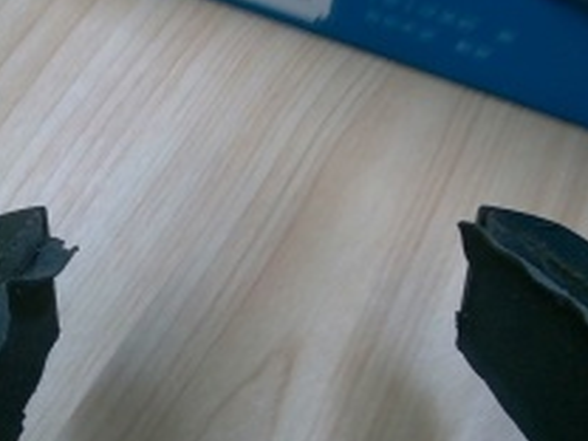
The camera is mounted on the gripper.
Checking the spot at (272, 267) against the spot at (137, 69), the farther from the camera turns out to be the spot at (137, 69).
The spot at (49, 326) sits 8.6 centimetres from the camera.
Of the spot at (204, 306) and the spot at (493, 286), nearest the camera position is the spot at (493, 286).
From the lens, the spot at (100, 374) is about 10.9 centimetres away.
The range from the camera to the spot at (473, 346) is 10.4 centimetres.
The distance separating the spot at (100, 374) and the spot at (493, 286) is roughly 6.9 centimetres.
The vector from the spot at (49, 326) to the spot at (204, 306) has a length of 3.8 centimetres.
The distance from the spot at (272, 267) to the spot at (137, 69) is 6.1 centimetres.
